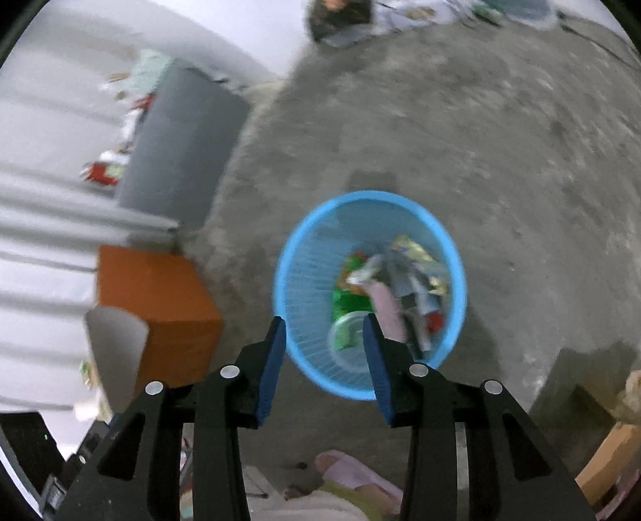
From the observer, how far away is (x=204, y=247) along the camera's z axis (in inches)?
35.94

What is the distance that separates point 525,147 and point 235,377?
57.2cm

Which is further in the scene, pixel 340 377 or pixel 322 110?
pixel 322 110

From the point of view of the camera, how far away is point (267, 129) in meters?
0.803

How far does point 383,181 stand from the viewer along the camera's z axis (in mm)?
518

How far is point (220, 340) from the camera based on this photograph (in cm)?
77.3

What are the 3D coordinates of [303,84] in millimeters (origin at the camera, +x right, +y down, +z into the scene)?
(-62, -622, 739)

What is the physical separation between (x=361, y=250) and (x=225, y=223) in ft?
2.001

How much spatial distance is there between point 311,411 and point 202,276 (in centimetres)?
63.5

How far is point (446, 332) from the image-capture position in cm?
22.7

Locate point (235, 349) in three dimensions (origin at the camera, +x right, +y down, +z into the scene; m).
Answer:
(-0.262, 0.273, 0.719)

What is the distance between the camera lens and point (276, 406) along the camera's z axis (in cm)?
60.0

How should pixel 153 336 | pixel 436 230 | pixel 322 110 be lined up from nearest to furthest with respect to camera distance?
1. pixel 436 230
2. pixel 153 336
3. pixel 322 110

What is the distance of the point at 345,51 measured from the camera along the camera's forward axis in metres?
0.656

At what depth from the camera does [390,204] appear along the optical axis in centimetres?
28.1

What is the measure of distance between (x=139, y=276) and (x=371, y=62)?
992mm

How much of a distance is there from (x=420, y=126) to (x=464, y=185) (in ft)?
0.589

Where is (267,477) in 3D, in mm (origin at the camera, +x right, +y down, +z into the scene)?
(-178, 703, 582)

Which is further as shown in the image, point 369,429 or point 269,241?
point 269,241

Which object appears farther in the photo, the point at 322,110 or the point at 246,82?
the point at 246,82

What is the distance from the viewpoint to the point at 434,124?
461 mm

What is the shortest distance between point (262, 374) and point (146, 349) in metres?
0.705

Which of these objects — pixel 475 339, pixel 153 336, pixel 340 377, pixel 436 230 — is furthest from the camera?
pixel 153 336
